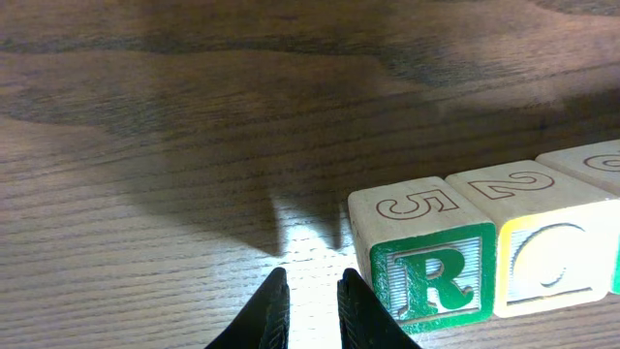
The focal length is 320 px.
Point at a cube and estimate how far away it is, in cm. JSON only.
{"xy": [422, 233], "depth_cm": 7.4}
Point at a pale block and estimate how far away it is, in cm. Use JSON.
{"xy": [588, 161], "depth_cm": 9.0}
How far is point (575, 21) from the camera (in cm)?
8.6
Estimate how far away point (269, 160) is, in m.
0.094
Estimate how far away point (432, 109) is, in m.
0.092
